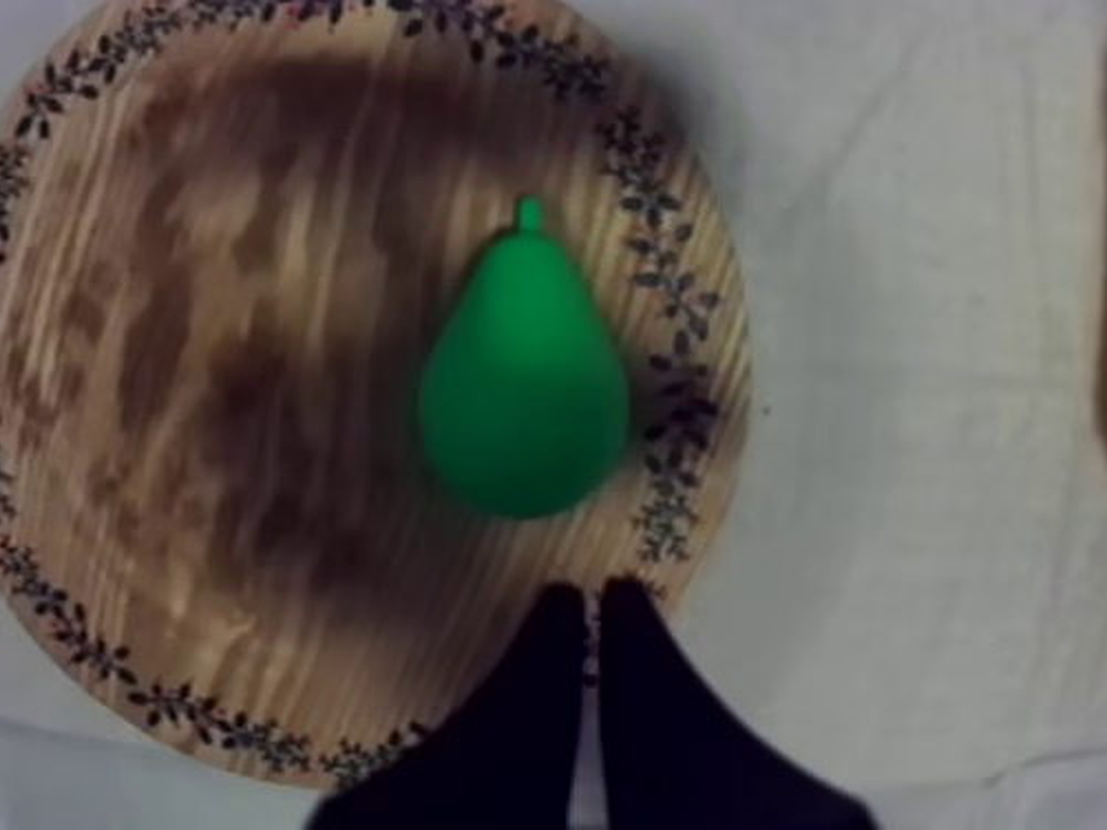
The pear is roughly two inches across.
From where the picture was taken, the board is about ten inches away.
